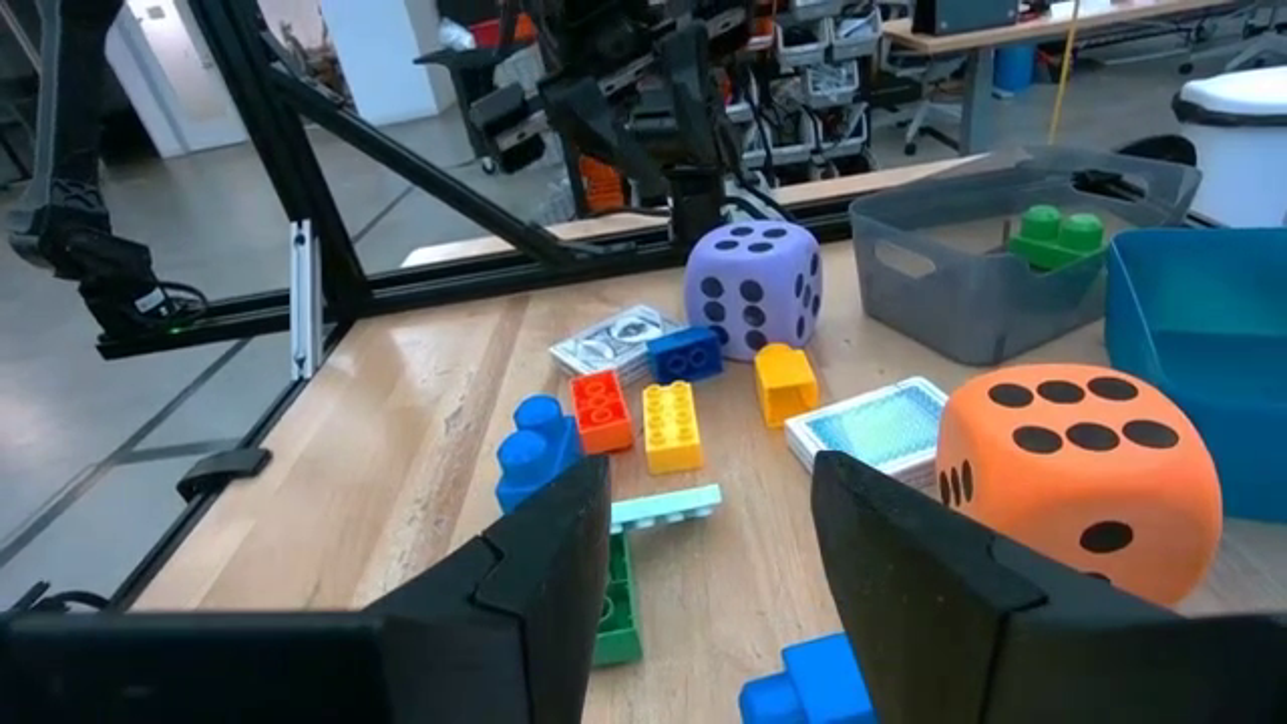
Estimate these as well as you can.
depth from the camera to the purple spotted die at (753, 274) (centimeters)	43
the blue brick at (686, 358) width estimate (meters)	0.05
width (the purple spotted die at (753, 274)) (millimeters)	96
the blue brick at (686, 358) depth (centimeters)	46
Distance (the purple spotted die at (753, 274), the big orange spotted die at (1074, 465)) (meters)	0.23
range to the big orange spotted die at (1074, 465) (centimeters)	23
